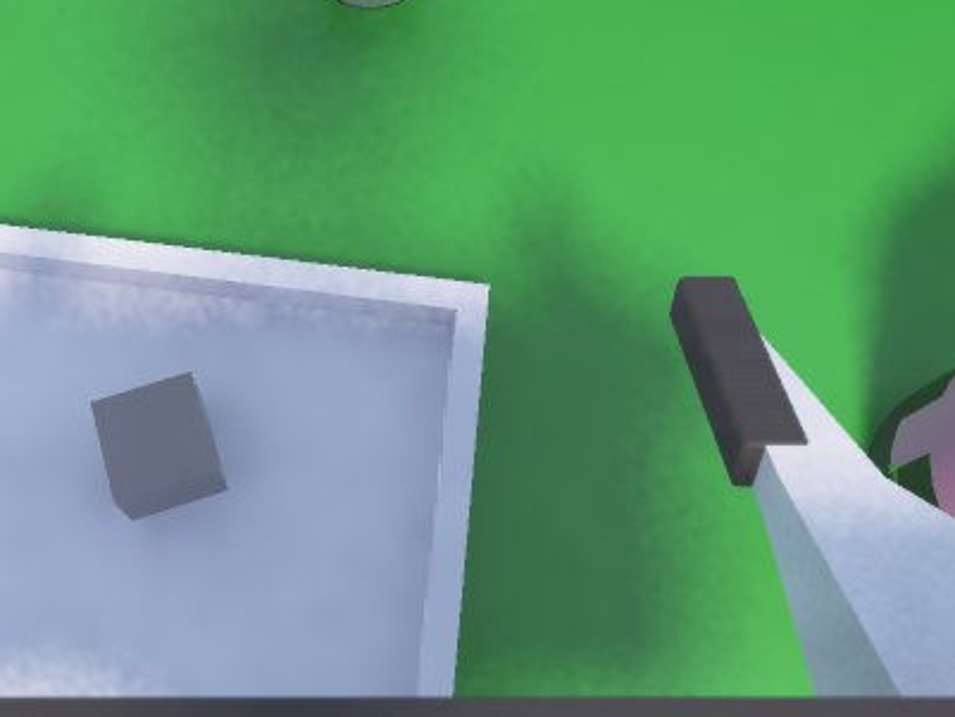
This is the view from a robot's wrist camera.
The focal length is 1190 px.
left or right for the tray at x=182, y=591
From what I can see, left.
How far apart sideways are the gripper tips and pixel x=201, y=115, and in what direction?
Probably 2.7 cm to the left.
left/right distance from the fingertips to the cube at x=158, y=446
It's 3.1 cm to the left.
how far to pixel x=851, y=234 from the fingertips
Roughly 19.1 cm.
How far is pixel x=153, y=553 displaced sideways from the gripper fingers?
Approximately 3.3 cm to the left.
